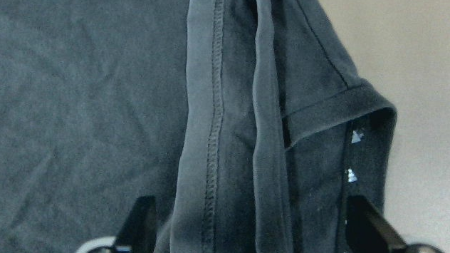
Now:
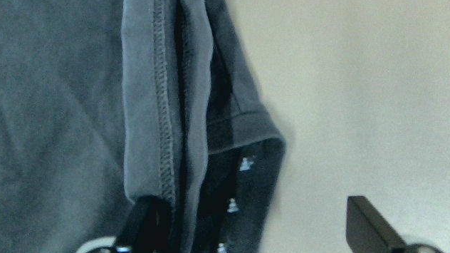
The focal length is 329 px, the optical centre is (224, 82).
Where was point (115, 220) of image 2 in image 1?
[249, 193]
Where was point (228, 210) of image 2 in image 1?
[346, 178]
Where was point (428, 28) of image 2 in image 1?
out of view
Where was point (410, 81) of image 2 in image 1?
out of view
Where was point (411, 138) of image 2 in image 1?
out of view
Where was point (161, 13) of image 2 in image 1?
moved
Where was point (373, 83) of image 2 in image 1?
out of view
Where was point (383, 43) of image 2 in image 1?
out of view
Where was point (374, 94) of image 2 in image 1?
out of view
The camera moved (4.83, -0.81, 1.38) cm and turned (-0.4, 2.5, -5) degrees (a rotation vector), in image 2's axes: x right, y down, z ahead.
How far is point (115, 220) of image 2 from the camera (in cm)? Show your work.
Match in image 1: (249, 193)
Lens distortion: small
With the camera's turn undone = (249, 193) rotated by (0.4, -2.5, 5) degrees = (225, 191)
Parallax in x = 225 − 115 = 110 px
Pixels from centre = 225 − 224 = 1 px
Depth = (focal length × move right − pixels from centre × move ahead) ÷ parallax = (329 × 4.83 − 1 × 1.38) ÷ 110 = (1589.07 − 1.38) ÷ 110 = 1587.69 ÷ 110 = 14.4 cm
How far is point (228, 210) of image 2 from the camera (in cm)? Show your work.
Match in image 1: (346, 178)
Lens distortion: small
With the camera's turn undone = (346, 178) rotated by (0.4, -2.5, 5) degrees = (321, 184)
Parallax in x = 321 − 228 = 93 px
Pixels from centre = 321 − 224 = 97 px
Depth = (focal length × move right − pixels from centre × move ahead) ÷ parallax = (329 × 4.83 − 97 × 1.38) ÷ 93 = (1589.07 − 133.86) ÷ 93 = 1455.21 ÷ 93 = 15.6 cm
